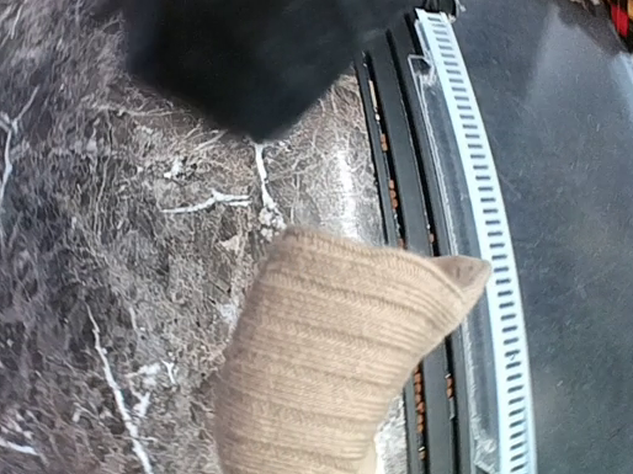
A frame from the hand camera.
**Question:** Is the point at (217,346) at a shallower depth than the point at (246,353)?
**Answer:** no

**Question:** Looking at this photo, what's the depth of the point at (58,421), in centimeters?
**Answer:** approximately 26.4 cm

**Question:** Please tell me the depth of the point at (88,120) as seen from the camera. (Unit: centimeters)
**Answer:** approximately 32.7 cm

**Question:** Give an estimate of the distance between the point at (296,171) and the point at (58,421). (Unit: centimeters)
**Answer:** approximately 28.3 cm

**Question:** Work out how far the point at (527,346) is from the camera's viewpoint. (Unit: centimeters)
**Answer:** approximately 34.7 cm

